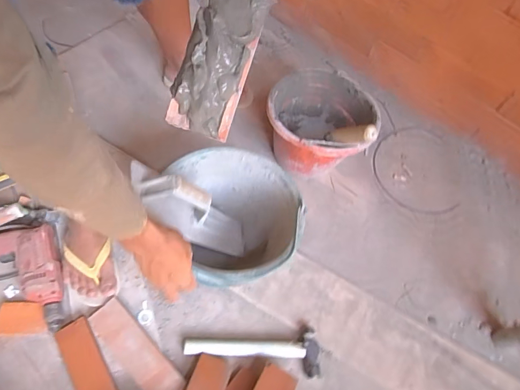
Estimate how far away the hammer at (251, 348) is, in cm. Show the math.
Opposite edges: (182, 348), (320, 354)
True size across the view ≈ 25.9 cm
Size in the image = √((320 − 182)² + (354 − 348)²) = 138 px
Focal length ≈ 380 px
Distance = focal length × true size ÷ size in the image = 380 × 25.9 ÷ 138 = 71.3 cm
